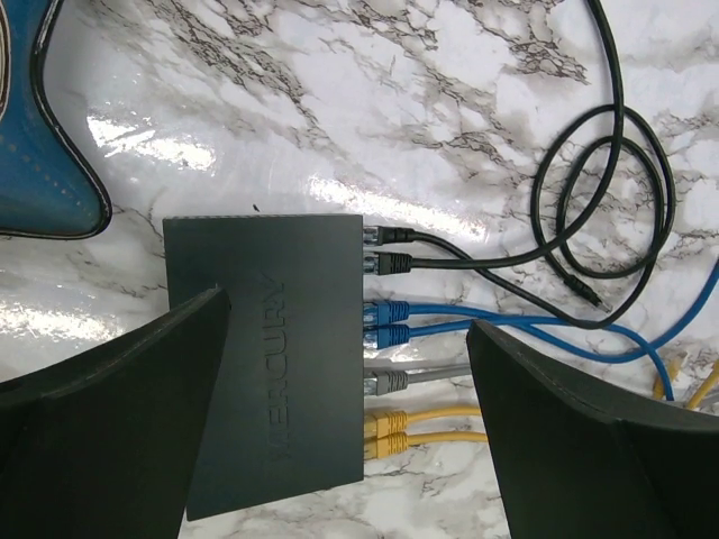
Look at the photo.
The fingertips would come level with the yellow plug seen at [378, 448] after a forward move of 1.0 centimeters.
The off-center distance of the yellow plug seen at [378, 448] from the gripper centerline is 1.6 centimeters to the right.
